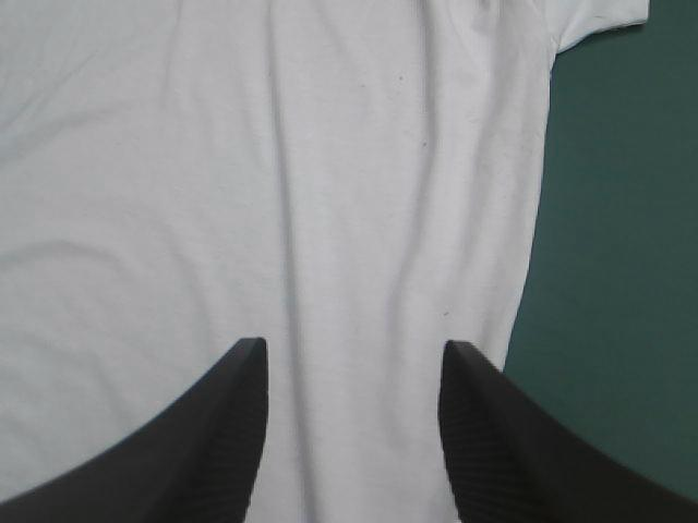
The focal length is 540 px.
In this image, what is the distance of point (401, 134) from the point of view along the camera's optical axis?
13.54 inches

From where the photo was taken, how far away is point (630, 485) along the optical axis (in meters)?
0.068

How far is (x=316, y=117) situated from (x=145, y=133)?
0.128 m

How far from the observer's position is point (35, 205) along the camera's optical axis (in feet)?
1.268

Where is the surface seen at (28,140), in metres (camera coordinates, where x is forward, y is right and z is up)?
(0.407, -0.238, 0.072)

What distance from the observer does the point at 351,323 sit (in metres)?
0.302

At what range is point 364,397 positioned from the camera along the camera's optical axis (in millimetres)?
291

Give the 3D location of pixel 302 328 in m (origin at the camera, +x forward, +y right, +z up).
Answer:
(0.314, -0.026, -0.054)

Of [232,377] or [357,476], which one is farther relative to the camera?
[357,476]

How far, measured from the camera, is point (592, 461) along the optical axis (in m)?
0.075

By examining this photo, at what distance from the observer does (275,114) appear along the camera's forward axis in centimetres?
37.1

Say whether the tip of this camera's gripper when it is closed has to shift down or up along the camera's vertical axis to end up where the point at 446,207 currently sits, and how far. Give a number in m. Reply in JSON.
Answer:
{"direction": "up", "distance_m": 0.049}

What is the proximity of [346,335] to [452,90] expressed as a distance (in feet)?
0.559

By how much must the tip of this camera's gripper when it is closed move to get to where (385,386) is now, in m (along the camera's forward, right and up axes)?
(0.168, 0.019, -0.049)

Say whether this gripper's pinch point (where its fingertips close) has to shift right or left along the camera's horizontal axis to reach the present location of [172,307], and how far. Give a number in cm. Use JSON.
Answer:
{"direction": "left", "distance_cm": 11.1}

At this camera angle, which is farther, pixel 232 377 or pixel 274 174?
pixel 274 174

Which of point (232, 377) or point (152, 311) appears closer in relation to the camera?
point (232, 377)

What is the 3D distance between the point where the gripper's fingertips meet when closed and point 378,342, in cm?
17.7

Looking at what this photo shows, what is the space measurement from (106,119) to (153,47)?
67 millimetres

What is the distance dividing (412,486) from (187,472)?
23.5 cm

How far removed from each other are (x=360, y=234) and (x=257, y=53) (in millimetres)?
165

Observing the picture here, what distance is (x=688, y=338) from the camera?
0.915 feet

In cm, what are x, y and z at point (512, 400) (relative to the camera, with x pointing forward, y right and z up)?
(9.2, 2.8, -2.8)

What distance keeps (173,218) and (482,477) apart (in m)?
0.309

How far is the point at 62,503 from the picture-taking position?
6.1 centimetres
